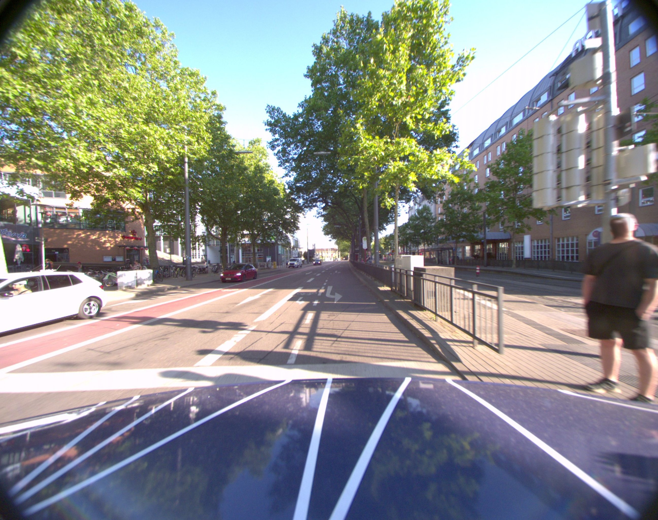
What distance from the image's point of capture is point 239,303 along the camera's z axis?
30.6ft

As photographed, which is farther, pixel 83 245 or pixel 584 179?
pixel 83 245

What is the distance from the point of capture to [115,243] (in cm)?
3683

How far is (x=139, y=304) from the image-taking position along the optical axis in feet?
32.2

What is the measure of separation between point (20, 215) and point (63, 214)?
14.2 feet

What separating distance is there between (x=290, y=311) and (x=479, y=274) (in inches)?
738

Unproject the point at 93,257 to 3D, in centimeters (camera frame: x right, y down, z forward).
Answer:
(-3589, -71, 3497)

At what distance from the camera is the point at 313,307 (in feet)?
25.8

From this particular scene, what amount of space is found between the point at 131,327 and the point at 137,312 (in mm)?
2468

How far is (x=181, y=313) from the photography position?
25.6 feet

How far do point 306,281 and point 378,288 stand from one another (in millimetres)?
7192

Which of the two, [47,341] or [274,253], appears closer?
[47,341]

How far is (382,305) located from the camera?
293 inches

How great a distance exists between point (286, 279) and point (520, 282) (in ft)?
52.7

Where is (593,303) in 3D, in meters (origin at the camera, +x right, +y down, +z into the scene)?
(2.72, 0.42, 2.39)

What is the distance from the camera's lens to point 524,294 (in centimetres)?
965

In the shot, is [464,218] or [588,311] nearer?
[588,311]

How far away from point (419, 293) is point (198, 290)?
43.3 ft

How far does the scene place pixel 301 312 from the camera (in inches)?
288

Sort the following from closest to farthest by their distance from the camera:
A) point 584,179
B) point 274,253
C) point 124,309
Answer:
1. point 584,179
2. point 124,309
3. point 274,253

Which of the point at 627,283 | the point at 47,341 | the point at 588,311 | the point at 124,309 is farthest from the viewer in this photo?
the point at 124,309

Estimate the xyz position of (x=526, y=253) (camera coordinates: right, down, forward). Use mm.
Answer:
(30556, -1348, 35940)

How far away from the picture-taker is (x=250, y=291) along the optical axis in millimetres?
12584
